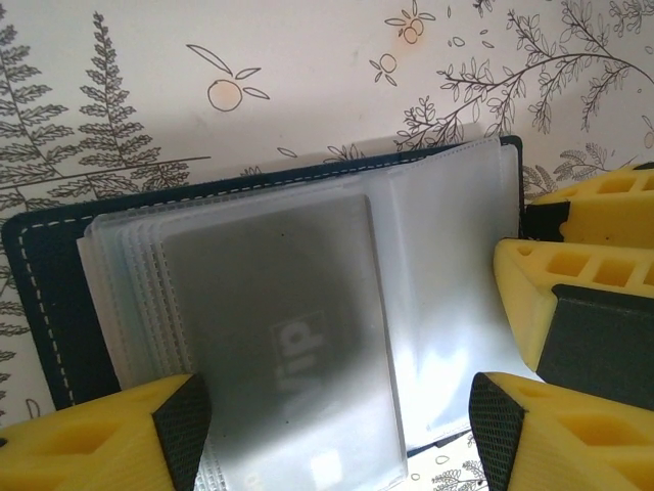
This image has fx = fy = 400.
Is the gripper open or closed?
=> Open
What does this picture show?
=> An open navy card holder with clear plastic sleeves and a grey card lies on a plant-patterned surface, with yellow and black gripper fingers around it.
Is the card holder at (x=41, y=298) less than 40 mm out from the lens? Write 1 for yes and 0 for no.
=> 0
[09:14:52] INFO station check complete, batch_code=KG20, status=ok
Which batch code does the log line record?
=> The batch code is KG20.
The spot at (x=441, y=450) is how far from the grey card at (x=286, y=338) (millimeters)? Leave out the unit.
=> 89
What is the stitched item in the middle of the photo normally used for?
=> Storing cards
